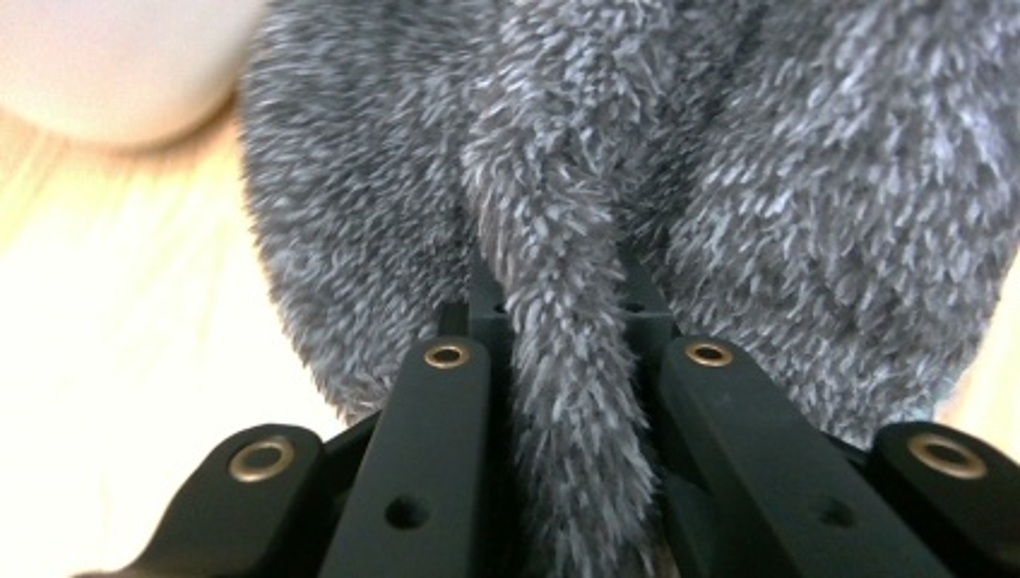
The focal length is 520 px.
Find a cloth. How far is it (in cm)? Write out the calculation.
Pixel: (749, 181)
Opposite edges: (273, 289), (997, 289)
Span in pixels = 997 - 273 = 724 px
Real span ≈ 13.5 cm
Depth = focal length × real span / span in pixels = 520 × 13.5 / 724 = 9.7 cm
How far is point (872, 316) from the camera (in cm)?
9.4
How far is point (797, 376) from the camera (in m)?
0.096
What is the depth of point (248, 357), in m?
0.129
